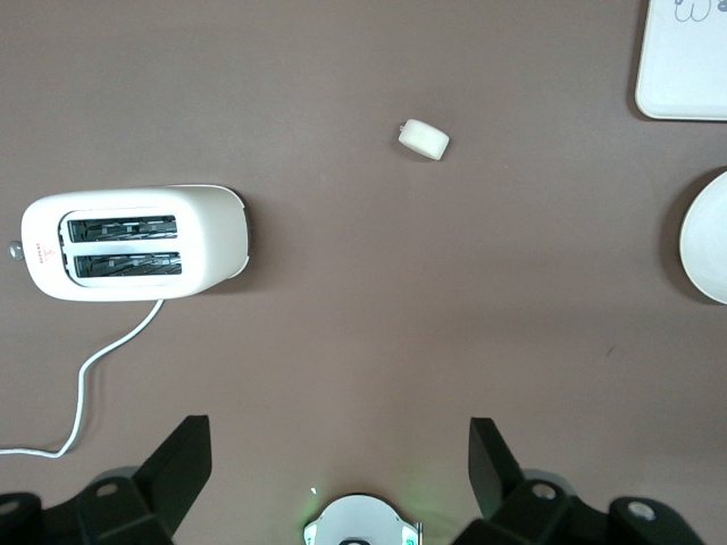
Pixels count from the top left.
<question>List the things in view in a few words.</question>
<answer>Toaster with cord, small white object, white round object, white tray-like item, white domed device, black grippers</answer>
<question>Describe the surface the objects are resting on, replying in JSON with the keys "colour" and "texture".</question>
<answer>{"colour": "greyish brown", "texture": "smooth"}</answer>
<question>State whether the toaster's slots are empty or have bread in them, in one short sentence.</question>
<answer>The toaster's slots are empty.</answer>
<question>Do you think the point at (556, 402) or the white toaster at pixel (136, 242) is closer to the camera?</question>
<answer>The white toaster at pixel (136, 242)</answer>
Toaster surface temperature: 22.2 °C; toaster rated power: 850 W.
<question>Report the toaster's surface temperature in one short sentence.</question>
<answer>The toaster's surface temperature is 22.2 °C.</answer>
<question>For the log: distance between the white toaster at pixel (136, 242) and the point at (122, 376)?</question>
<answer>Around 308 millimetres</answer>
